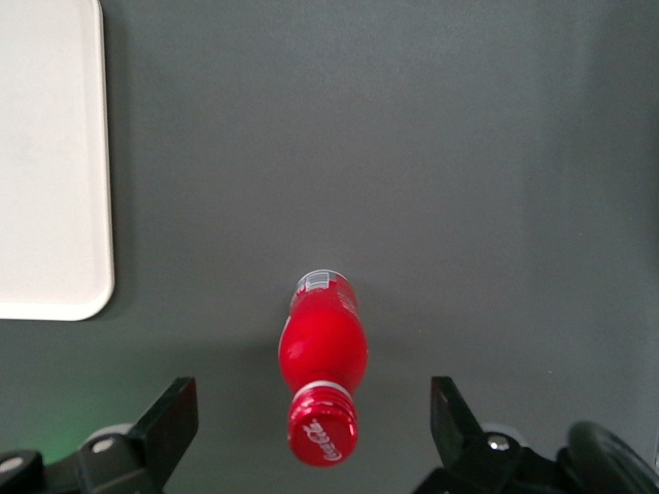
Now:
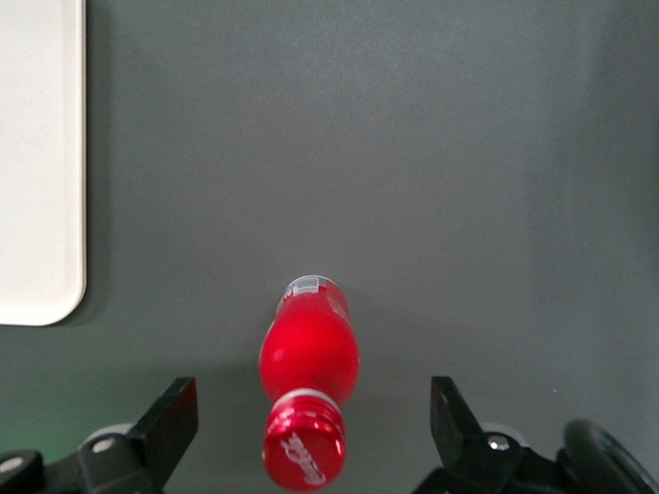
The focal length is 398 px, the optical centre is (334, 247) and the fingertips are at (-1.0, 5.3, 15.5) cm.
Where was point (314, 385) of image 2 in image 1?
[329, 377]
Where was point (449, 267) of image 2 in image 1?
[450, 259]
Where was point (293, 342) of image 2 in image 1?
[309, 337]
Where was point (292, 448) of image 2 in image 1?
[313, 431]
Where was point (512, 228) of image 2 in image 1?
[510, 222]
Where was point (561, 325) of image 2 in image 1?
[557, 313]
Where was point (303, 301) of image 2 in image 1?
[315, 296]
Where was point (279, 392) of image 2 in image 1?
[299, 383]
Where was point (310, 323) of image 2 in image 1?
[323, 319]
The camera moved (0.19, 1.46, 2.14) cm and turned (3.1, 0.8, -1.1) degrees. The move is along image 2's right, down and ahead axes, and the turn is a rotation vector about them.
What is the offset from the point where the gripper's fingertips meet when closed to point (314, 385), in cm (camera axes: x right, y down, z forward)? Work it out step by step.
Same point in image 1: (329, 377)
Lens distortion: small
With the camera's turn undone = (329, 377) rotated by (-3.1, -0.8, 1.1) degrees = (321, 401)
Shift in y = 401 − 385 = 16 px
Pixels from centre = 401 − 247 = 154 px
Depth = (focal length × move down − pixels from centre × move ahead) / shift = (398 × 1.46 − 154 × 2.14) / 16 = (581.08 − 329.56) / 16 = 251.52 / 16 = 15.7 cm
Right of the camera = (x − centre x) × depth / focal length = (314 − 334) × 15.7 / 398 = -0.8 cm
Down from the camera = (y − centre y) × depth / focal length = (385 − 247) × 15.7 / 398 = 5.4 cm
From the fingertips = (right, down, depth) − fingertips = (-0.8, 5.4, 15.7) − (-1.0, 5.3, 15.5) = (0.2, 0.1, 0.2) cm
Between the fingers? yes
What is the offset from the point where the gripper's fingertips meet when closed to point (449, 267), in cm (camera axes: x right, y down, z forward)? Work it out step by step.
Same point in image 1: (450, 259)
Lens distortion: small
With the camera's turn undone = (450, 259) rotated by (-3.1, -0.8, 1.1) degrees = (444, 283)
Shift in y = 283 − 267 = 16 px
Pixels from centre = 283 − 247 = 36 px
Depth = (focal length × move down − pixels from centre × move ahead) / shift = (398 × 1.46 − 36 × 2.14) / 16 = (581.08 − 77.04) / 16 = 504.04 / 16 = 31.5 cm
Right of the camera = (x − centre x) × depth / focal length = (449 − 334) × 31.5 / 398 = 9.1 cm
Down from the camera = (y − centre y) × depth / focal length = (267 − 247) × 31.5 / 398 = 1.6 cm
From the fingertips = (right, down, depth) − fingertips = (9.1, 1.6, 31.5) − (-1.0, 5.3, 15.5) = (10.1, -3.7, 16.0) cm
Between the fingers? no
